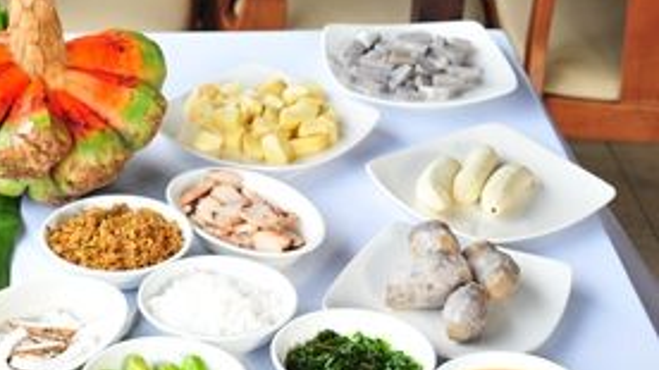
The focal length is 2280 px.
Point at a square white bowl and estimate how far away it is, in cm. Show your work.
Position in the image: (512, 146)
Endpoints: (368, 168), (612, 199)
Span in pixels = √((612 − 368)² + (199 − 168)²) = 246 px
Physical span ≈ 21.7 cm
Depth = focal length × physical span / span in pixels = 2280 × 21.7 / 246 = 201.1 cm
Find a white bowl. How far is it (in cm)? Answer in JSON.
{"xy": [27, 306], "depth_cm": 183.2}
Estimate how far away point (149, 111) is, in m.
1.940
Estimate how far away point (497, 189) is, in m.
1.971
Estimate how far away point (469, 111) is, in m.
2.170
